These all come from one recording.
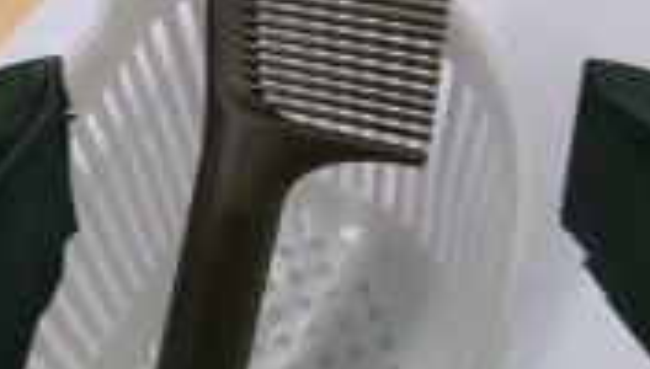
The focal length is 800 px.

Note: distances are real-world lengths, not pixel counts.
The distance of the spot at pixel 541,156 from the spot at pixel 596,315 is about 0.051 metres.
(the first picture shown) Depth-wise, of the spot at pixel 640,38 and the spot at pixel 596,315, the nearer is the spot at pixel 596,315.
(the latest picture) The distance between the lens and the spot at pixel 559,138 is 0.248 metres.
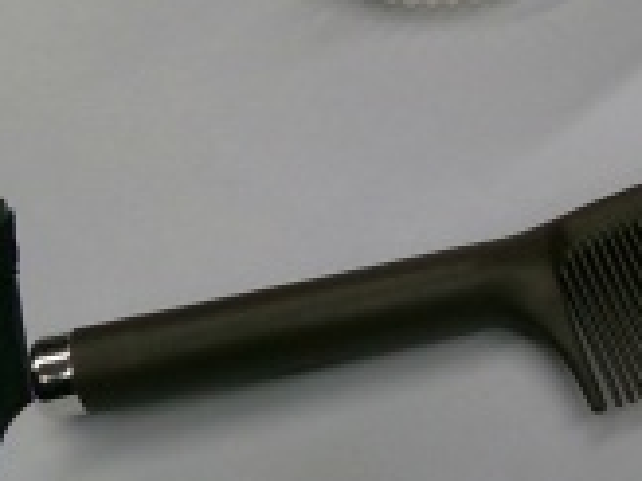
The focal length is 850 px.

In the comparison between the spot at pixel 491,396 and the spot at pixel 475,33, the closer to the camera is the spot at pixel 491,396.
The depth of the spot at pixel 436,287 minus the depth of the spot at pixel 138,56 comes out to -0.085 metres.
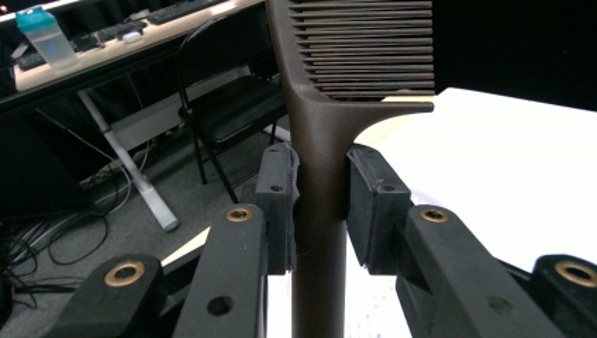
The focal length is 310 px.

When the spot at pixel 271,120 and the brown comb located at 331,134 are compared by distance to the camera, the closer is the brown comb located at 331,134.
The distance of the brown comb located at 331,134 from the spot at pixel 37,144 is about 1.457 metres.
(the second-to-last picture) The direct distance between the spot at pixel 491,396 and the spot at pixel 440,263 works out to 0.031 metres.
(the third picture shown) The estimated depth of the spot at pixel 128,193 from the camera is 1.596 metres.
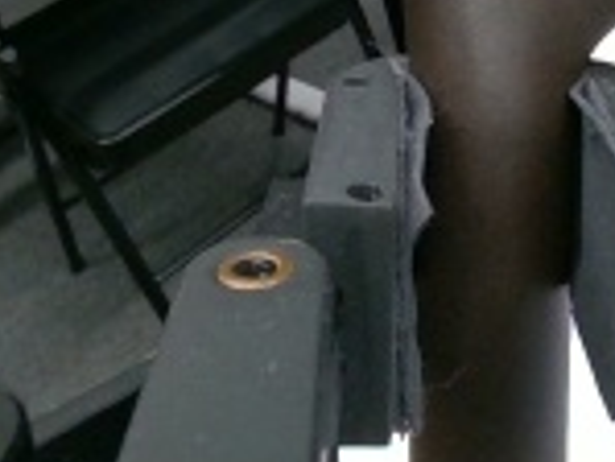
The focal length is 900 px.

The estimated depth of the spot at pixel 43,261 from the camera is 1.599 metres.
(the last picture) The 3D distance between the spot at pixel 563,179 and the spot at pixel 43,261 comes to 1.572 metres.
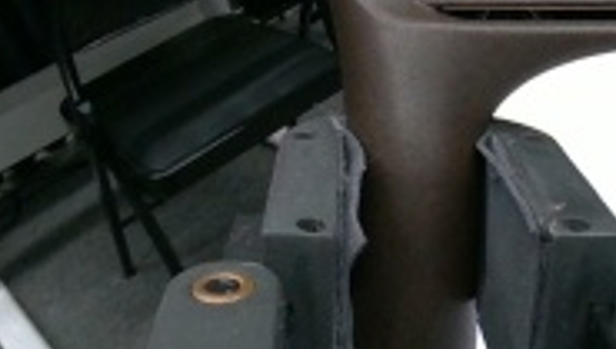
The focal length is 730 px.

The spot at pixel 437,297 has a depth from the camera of 0.101 metres.
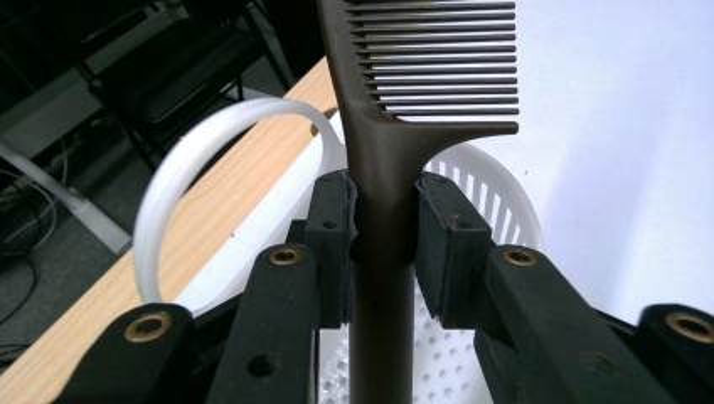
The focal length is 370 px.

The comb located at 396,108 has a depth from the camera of 0.100 metres.
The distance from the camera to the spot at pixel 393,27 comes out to 0.098 metres.
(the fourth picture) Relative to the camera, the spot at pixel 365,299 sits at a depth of 0.082 metres.
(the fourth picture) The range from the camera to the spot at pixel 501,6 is 0.093 metres.
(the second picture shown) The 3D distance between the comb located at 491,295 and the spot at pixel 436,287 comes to 0.012 metres.
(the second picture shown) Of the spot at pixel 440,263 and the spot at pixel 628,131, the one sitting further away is the spot at pixel 628,131.
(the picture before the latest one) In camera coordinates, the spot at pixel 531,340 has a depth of 0.080 metres.
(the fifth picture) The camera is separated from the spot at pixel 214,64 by 1.268 metres.
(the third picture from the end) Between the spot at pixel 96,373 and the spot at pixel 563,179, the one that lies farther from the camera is the spot at pixel 96,373.
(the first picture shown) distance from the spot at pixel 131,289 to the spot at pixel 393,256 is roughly 0.070 metres
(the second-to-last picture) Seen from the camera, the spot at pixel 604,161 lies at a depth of 0.429 metres.
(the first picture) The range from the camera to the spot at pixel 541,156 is 0.245 metres.
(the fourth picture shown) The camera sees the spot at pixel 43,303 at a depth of 1.511 metres.
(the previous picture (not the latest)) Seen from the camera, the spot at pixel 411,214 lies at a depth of 0.099 metres.
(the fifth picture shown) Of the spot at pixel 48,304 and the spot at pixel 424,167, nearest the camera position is the spot at pixel 424,167.
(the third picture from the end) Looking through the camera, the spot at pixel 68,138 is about 1.054 metres away.
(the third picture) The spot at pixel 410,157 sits 0.420 metres from the camera.
